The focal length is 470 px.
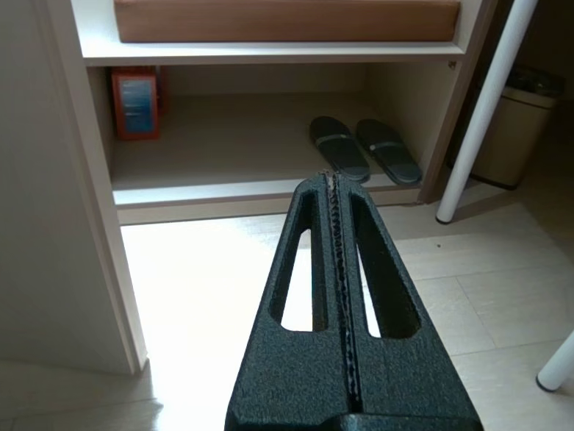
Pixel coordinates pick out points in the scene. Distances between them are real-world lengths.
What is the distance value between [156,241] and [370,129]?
0.667 meters

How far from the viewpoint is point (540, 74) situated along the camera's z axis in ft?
4.002

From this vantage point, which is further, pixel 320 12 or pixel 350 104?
pixel 350 104

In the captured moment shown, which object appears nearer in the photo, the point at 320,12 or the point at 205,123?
the point at 320,12

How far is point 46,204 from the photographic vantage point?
1.907 feet

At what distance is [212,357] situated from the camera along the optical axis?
89.5cm

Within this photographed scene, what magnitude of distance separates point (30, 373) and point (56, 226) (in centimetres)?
38.4

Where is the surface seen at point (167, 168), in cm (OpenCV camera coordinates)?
(-30.4, -12.0, 120.2)

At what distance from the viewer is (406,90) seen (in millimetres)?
1261

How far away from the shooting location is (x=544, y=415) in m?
0.852

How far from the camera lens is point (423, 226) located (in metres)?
1.195

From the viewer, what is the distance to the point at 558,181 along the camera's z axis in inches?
53.77

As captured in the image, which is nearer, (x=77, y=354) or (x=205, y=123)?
(x=77, y=354)

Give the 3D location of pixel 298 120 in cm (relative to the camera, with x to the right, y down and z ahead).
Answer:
(3.2, -27.5, 137.8)

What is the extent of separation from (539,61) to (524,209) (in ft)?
2.340

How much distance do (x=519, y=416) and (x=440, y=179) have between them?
636mm

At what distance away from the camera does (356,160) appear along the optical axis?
4.096 feet

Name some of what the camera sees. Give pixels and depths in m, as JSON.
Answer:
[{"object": "orange box", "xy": [135, 102], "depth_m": 1.174}]
